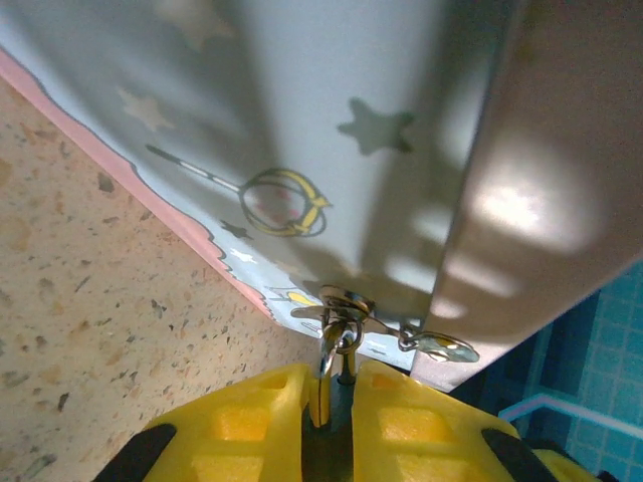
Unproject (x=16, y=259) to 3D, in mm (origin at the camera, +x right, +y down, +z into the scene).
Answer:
(-46, 3, 59)

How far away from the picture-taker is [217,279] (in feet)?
0.38

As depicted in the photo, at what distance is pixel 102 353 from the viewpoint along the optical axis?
0.08 meters

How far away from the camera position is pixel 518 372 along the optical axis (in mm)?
602

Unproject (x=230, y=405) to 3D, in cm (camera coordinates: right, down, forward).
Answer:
(-1.6, 3.0, 7.0)

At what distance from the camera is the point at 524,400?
59.3cm

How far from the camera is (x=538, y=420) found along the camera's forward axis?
0.58 m

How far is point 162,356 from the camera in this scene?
0.10 metres

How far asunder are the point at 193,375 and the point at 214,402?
50 millimetres

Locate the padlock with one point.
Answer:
(338, 427)

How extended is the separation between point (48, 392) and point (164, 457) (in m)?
0.03

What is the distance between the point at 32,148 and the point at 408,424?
7.6 centimetres

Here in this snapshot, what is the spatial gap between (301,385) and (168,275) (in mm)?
41

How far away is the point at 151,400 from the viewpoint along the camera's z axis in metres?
0.10

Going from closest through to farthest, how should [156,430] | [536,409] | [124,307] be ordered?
[156,430] → [124,307] → [536,409]

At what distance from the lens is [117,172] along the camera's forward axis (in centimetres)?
6.9

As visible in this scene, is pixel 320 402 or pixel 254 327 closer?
pixel 320 402

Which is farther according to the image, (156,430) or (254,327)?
(254,327)
